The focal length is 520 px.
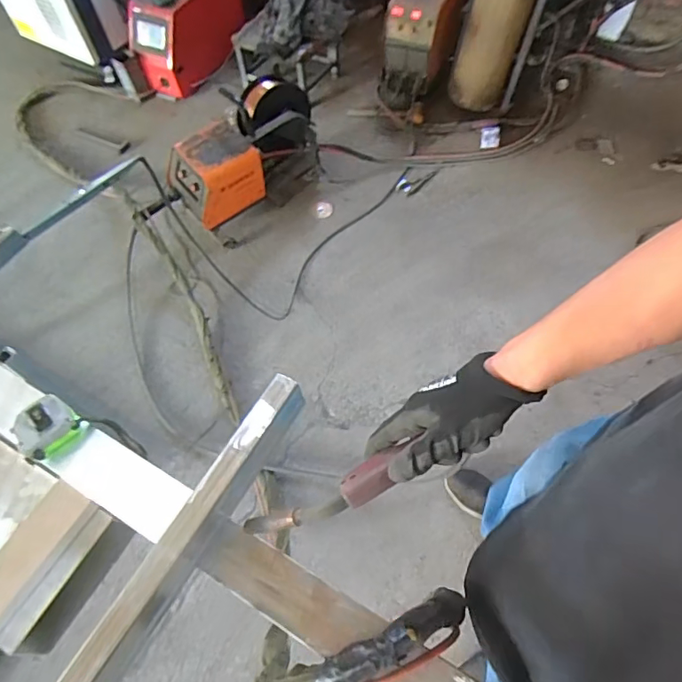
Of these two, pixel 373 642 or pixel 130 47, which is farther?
pixel 130 47

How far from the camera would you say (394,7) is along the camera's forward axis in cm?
178.3

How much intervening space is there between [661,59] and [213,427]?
2161 mm

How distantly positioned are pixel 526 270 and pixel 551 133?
0.65 metres

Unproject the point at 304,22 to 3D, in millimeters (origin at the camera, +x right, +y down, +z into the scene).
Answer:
(-132, -1139, 1845)

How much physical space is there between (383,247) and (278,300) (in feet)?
1.33

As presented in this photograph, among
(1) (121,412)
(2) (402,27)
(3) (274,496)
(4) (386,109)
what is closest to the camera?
(3) (274,496)

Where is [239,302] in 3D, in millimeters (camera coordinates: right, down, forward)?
(-329, -125, 1669)

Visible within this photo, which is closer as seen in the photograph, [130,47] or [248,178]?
[248,178]

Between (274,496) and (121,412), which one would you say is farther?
(121,412)

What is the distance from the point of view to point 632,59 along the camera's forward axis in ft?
6.68

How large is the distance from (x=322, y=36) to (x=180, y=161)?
2.624 ft

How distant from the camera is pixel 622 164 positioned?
183.2 cm

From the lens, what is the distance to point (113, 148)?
1.99 metres

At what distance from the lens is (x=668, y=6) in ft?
6.40

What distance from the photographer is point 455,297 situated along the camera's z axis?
1.64m

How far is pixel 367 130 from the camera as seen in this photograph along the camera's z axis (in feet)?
6.46

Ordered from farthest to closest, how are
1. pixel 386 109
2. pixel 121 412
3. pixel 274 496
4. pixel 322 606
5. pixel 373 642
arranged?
1. pixel 386 109
2. pixel 121 412
3. pixel 274 496
4. pixel 322 606
5. pixel 373 642

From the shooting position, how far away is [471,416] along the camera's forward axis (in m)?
0.45

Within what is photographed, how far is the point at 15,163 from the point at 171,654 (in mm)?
1769

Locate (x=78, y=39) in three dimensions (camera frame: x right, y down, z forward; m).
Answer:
(-1.029, -1.182, 2.023)

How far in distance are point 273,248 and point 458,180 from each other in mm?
706

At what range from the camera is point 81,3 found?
1.90 meters
